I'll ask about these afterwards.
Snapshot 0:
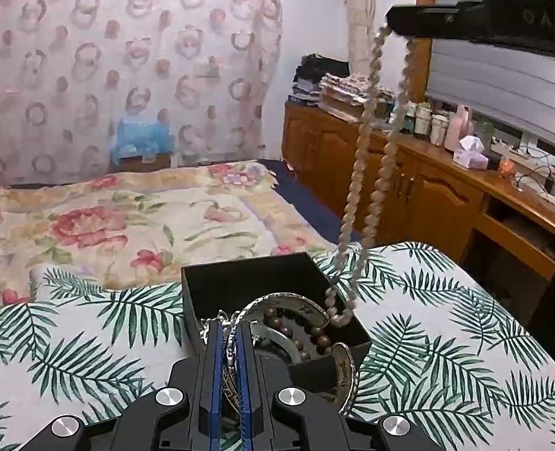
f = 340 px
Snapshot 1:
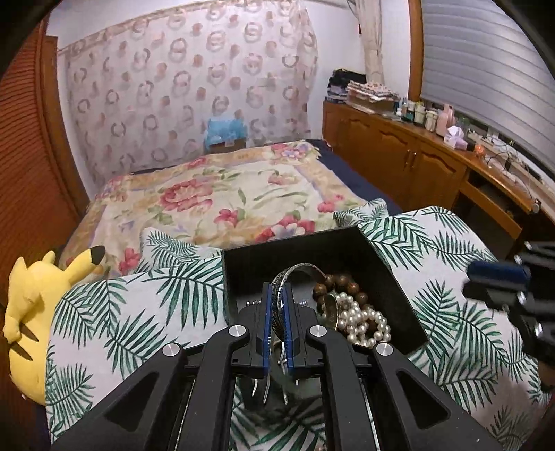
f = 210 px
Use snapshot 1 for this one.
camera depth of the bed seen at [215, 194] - 0.9 meters
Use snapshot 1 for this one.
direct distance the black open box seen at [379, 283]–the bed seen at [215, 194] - 0.8 meters
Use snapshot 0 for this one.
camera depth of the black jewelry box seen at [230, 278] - 0.3 meters
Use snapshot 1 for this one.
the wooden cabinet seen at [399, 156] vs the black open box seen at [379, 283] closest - the black open box
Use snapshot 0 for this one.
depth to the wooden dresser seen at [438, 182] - 1.3 meters
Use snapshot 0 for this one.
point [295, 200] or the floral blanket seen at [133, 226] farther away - point [295, 200]
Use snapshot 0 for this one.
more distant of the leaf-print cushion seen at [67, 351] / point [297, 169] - point [297, 169]
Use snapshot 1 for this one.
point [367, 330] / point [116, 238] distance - 0.9 meters
